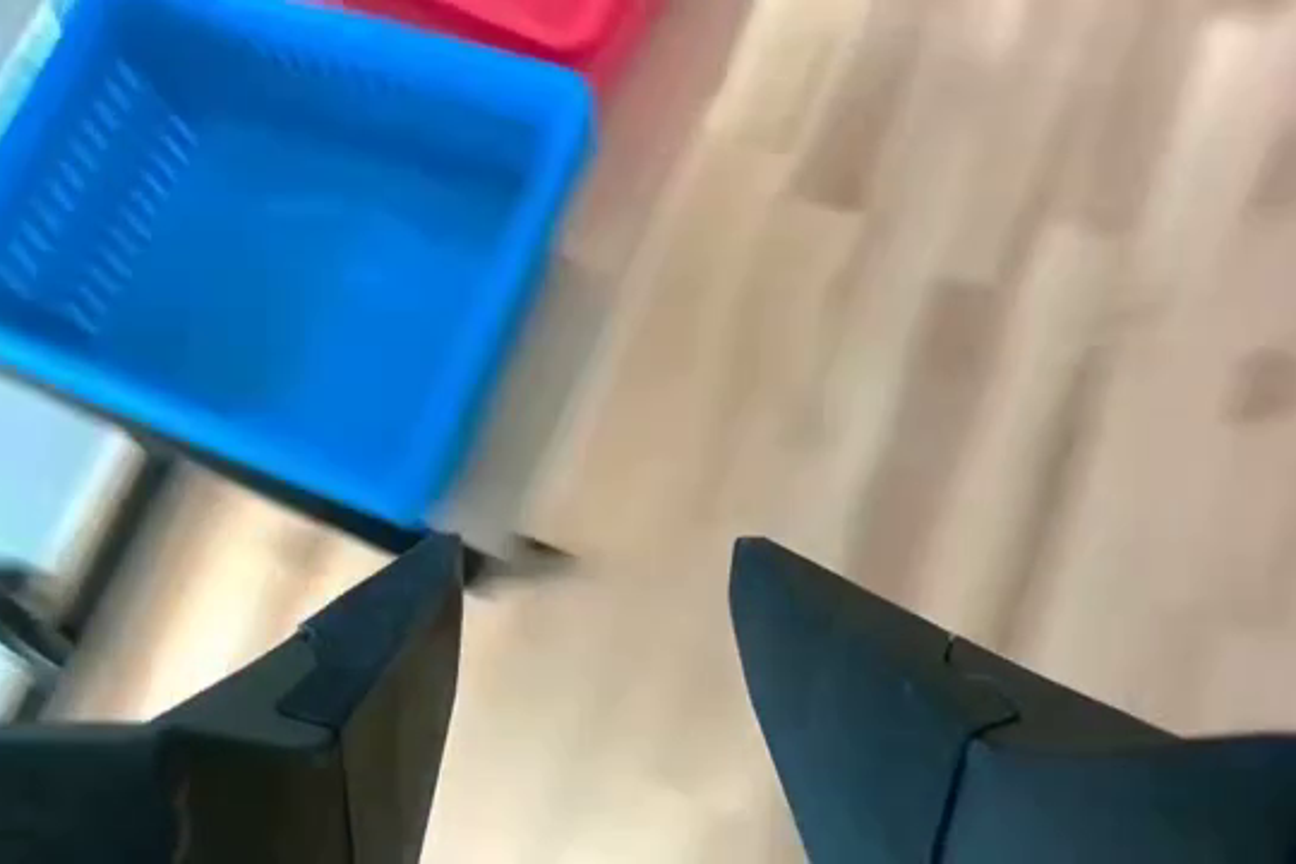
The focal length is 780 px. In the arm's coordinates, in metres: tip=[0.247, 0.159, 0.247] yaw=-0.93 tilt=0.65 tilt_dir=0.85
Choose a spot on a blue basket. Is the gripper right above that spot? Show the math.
Blue basket: at (238, 248)
Where the gripper would land: (656, 639)
Offset right in the image ≈ -0.133 m
Offset up in the image ≈ 0.125 m
Image right, in the arm's axes = (cos(yaw), sin(yaw)) = (cos(-0.93), sin(-0.93)) = (0.598, -0.802)
Image up, in the arm's axes = (-sin(yaw), cos(yaw)) = (0.802, 0.598)
Move = offset right * image right + offset up * image up = -0.133 * (0.598, -0.802) + 0.125 * (0.802, 0.598) = (0.021, 0.181) m
Target = tip + move = (0.247, 0.159) + (0.021, 0.181) = (0.268, 0.340) m
Distance to move = sqrt(0.021^2 + 0.181^2) = 0.182 m
Lined up (within 0.02 m)? 0.182 >= 0.02, so no
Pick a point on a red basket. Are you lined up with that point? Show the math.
Red basket: at (579, 39)
Where the gripper would land: (656, 639)
Offset right in the image ≈ -0.015 m
Offset up in the image ≈ 0.206 m
Image right, in the arm's axes = (cos(yaw), sin(yaw)) = (cos(-0.93), sin(-0.93)) = (0.598, -0.802)
Image up, in the arm's axes = (-sin(yaw), cos(yaw)) = (0.802, 0.598)
Move = offset right * image right + offset up * image up = -0.015 * (0.598, -0.802) + 0.206 * (0.802, 0.598) = (0.156, 0.135) m
Target = tip + move = (0.247, 0.159) + (0.156, 0.135) = (0.403, 0.294) m
Distance to move = sqrt(0.156^2 + 0.135^2) = 0.206 m
Lined up (within 0.02 m)? 0.206 >= 0.02, so no
